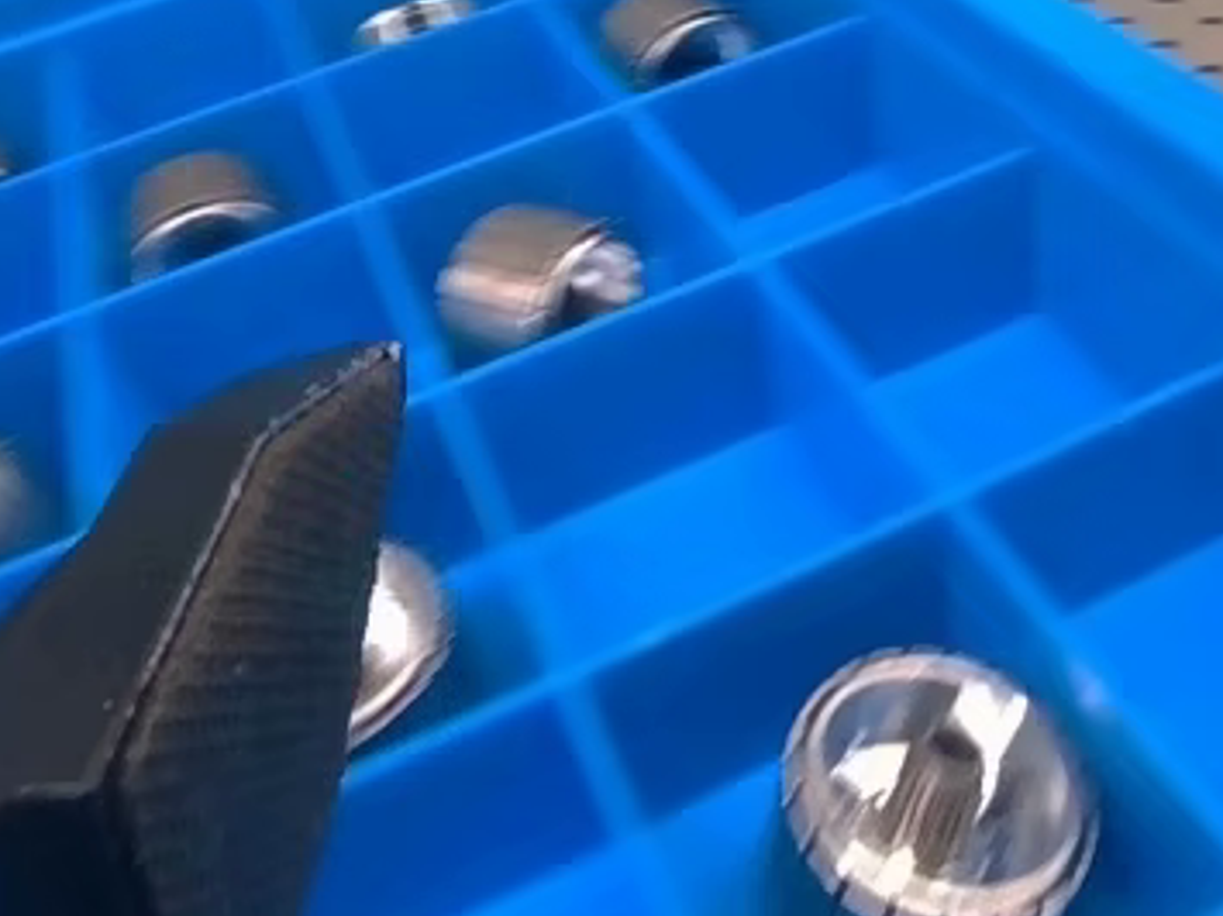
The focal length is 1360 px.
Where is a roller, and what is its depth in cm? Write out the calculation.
Pixel: (931, 810)
Endpoints: (790, 836), (1097, 836)
Size in the image = 1097 − 790 = 307 px
Physical size ≈ 3.4 cm
Distance = focal length × physical size ÷ size in the image = 1360 × 3.4 ÷ 307 = 15.1 cm
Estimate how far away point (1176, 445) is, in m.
0.181
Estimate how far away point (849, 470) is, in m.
0.201
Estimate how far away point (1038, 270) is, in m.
0.231
